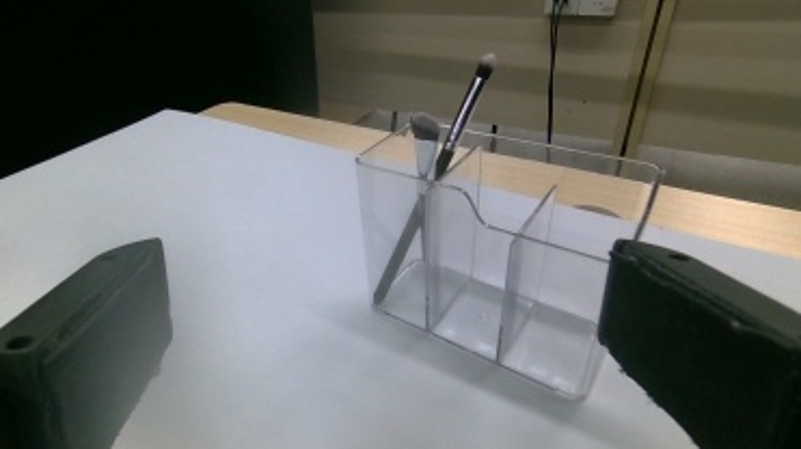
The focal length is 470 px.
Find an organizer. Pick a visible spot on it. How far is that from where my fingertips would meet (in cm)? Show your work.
Where the fingertips would meet: pixel (379, 253), depth ≈ 11.2 cm
Organizer: pixel (478, 238), depth ≈ 21.0 cm
Forward = object depth − fingertip depth = 21.0 − 11.2 = 9.8 cm
Right of the fingertips ≈ 5.2 cm
Down from the fingertips ≈ -0.1 cm
Straight-line distance = √(forward² + right² + down²) = √(9.8² + 5.2² + (-0.1)²) = 11.1 cm
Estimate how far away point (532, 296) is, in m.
0.208
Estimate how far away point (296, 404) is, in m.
0.238
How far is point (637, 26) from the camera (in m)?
1.183
